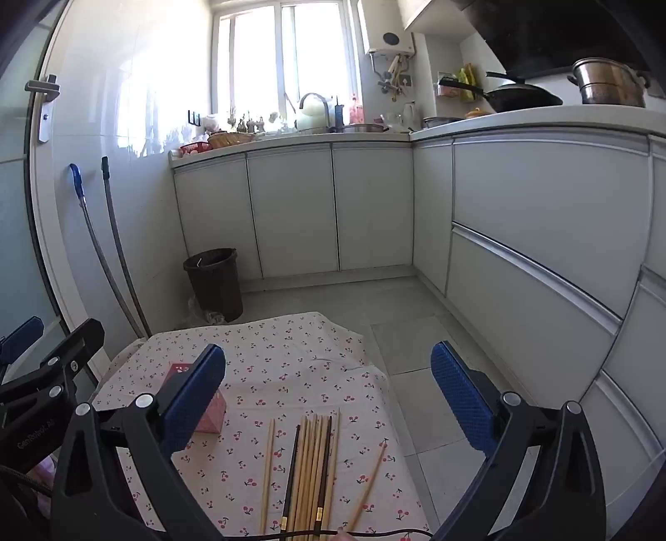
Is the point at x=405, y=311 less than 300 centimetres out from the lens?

yes

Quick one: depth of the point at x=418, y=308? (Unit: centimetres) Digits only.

111.0

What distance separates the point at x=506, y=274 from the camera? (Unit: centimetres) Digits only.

60.0

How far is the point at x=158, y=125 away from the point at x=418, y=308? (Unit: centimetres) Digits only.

150.4

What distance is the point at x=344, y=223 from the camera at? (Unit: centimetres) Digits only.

124.1

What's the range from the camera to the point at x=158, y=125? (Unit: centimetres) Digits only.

85.8

